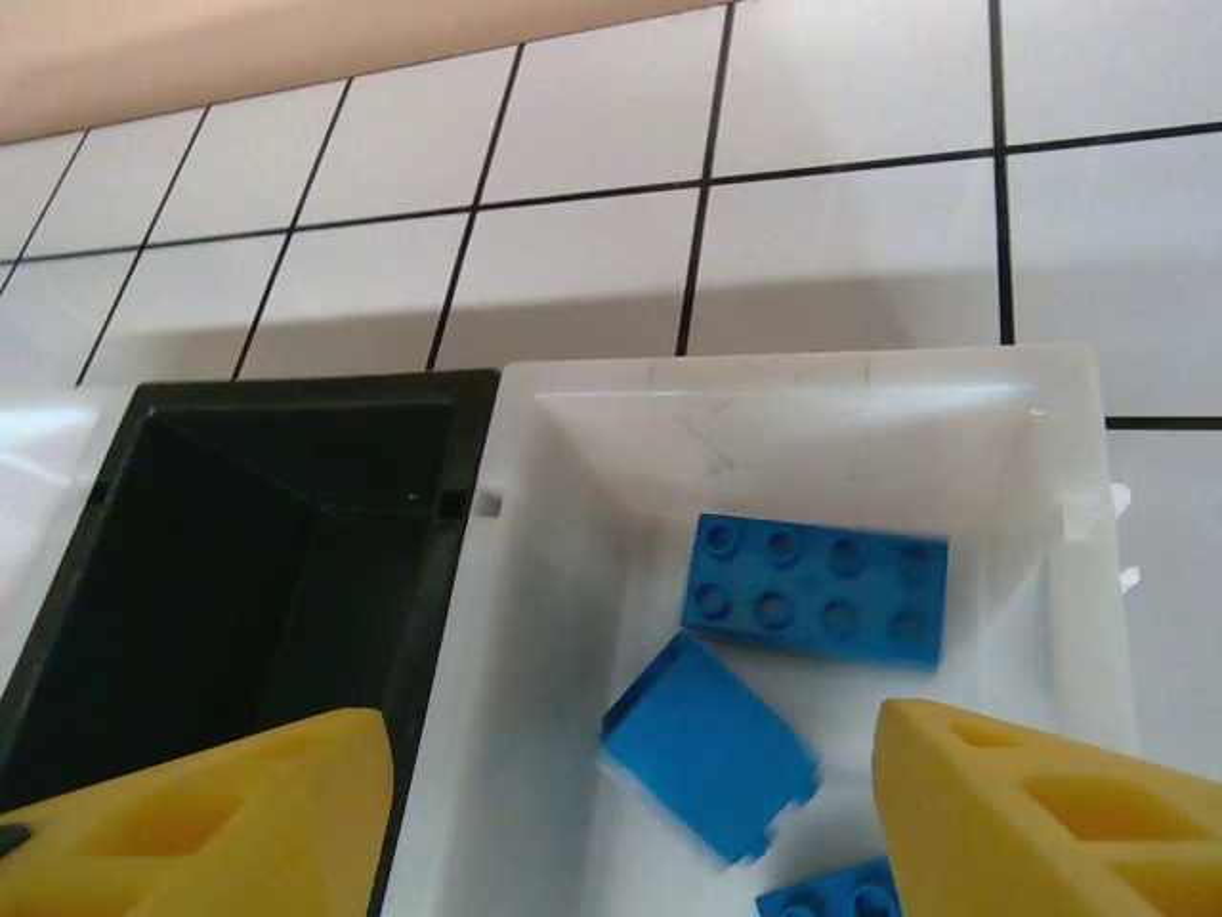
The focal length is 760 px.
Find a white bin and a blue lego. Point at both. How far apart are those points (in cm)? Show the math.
White bin: pixel (974, 447), depth ~ 15.4 cm
Blue lego: pixel (707, 746), depth ~ 17.1 cm
Offset in the image plane ~ 8.6 cm
Depth offset = 17.1 - 15.4 = 1.7 cm
Distance = sqrt(offset in the image plane**2 + depth offset**2) = sqrt(8.6**2 + 1.7**2) = 8.8 cm
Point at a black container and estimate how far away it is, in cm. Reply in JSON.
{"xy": [252, 583], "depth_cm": 24.6}
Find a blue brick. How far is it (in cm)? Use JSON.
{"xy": [860, 889], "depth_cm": 15.8}
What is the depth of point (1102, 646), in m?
0.118
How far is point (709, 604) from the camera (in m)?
0.194
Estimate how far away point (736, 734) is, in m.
0.170
